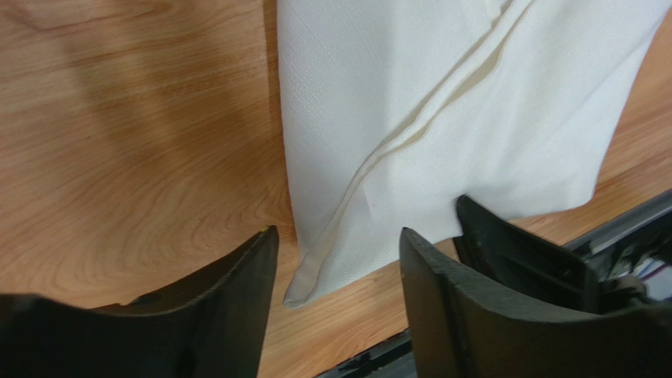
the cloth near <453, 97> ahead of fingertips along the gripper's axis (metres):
0.065
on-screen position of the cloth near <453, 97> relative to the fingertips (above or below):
above
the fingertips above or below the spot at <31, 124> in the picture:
below
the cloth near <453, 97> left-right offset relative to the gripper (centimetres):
5.7 to the right
